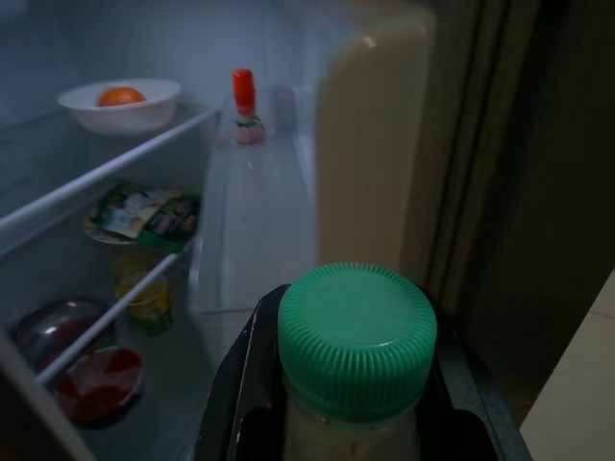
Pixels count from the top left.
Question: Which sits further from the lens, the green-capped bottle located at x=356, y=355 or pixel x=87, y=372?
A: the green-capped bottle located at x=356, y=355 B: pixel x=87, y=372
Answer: B

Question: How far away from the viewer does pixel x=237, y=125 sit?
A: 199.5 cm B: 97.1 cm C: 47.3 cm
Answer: C

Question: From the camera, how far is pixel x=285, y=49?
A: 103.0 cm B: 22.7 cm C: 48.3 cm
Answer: C

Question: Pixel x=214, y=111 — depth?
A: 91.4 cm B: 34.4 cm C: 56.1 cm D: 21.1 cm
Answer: C

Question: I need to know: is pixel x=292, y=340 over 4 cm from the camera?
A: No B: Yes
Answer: B

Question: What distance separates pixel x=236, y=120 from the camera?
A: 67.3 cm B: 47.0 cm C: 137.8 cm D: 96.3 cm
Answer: B

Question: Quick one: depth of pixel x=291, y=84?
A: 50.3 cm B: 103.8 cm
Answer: A

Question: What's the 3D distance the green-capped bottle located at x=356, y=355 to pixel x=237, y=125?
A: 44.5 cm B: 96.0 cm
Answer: A

